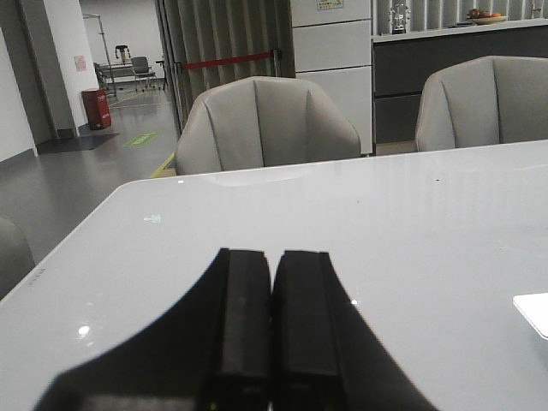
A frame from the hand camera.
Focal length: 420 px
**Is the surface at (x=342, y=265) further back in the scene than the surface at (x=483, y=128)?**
No.

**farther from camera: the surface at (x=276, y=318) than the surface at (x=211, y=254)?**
No.

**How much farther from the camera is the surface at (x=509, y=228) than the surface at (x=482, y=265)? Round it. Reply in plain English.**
Roughly 8 cm.

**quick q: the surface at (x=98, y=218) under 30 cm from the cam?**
No.

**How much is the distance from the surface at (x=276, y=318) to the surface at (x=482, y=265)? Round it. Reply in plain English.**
It's about 45 cm.

